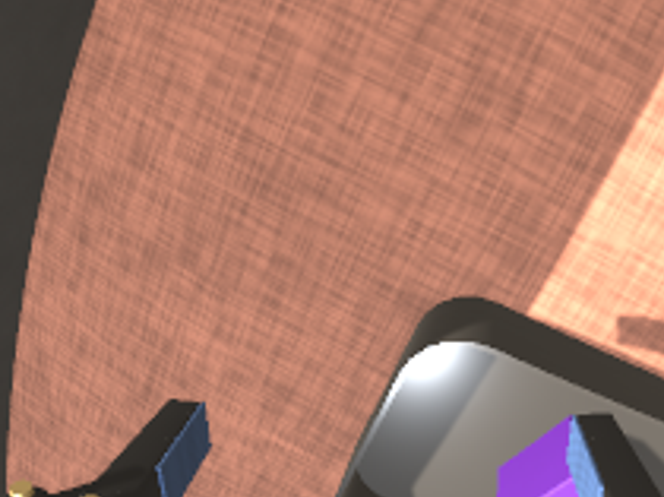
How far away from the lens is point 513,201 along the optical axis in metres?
0.265

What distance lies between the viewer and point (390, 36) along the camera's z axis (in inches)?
10.13

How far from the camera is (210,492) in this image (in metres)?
0.372

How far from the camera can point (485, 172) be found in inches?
10.41

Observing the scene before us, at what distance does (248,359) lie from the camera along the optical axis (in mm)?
329

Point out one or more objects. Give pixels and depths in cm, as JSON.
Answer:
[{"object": "tray", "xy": [504, 413], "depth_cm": 29.5}]
